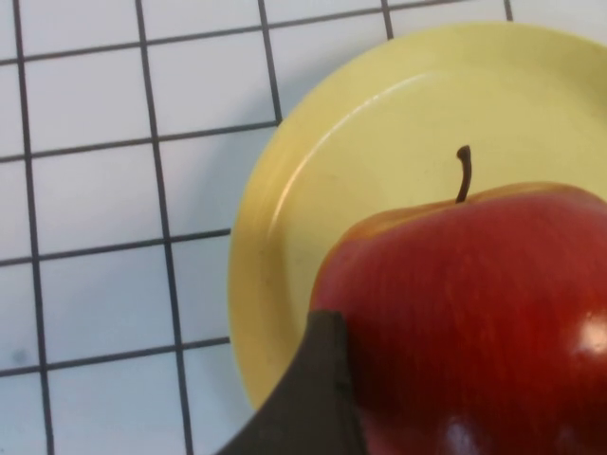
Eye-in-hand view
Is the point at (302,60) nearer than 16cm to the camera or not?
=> no
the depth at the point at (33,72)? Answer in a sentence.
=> From where the picture was taken, the point at (33,72) is about 22.3cm away.
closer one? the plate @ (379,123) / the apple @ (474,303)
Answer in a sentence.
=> Of the two, the plate @ (379,123) and the apple @ (474,303), the one nearest the camera is the apple.
